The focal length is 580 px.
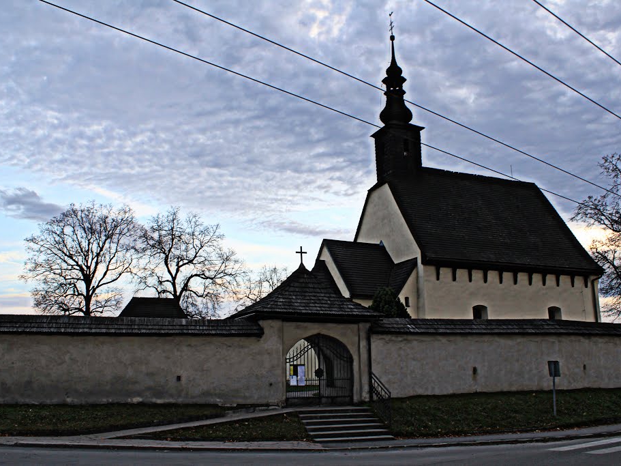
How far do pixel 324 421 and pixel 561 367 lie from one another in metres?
10.7

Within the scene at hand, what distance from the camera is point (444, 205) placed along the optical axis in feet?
107

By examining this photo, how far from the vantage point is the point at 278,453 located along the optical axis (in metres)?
12.7

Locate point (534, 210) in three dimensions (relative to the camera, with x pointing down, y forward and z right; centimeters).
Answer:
(-139, 3615, 1380)

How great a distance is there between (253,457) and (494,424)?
27.7 feet

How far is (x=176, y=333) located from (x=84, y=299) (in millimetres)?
27718

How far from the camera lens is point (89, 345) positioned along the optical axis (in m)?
16.3

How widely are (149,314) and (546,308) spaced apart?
84.8 feet

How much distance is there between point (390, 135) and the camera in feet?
111

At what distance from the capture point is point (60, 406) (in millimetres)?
15637

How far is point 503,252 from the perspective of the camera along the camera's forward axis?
31167 millimetres

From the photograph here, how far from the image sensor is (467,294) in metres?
29.6

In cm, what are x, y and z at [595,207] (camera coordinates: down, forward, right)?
(-143, 3325, 1618)

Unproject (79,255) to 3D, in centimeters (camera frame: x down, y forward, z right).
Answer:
(164, 4259, -1686)

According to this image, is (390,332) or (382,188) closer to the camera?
(390,332)

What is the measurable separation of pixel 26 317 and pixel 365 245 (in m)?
19.4

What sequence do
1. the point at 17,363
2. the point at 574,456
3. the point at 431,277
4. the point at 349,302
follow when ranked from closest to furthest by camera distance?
the point at 574,456
the point at 17,363
the point at 349,302
the point at 431,277

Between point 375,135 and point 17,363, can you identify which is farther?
point 375,135

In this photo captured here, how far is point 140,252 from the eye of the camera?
147ft

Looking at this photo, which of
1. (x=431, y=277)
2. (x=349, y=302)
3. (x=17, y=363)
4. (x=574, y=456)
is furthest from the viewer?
(x=431, y=277)

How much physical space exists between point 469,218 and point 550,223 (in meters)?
6.52

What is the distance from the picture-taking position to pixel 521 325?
2141 centimetres

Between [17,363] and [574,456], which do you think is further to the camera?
[17,363]
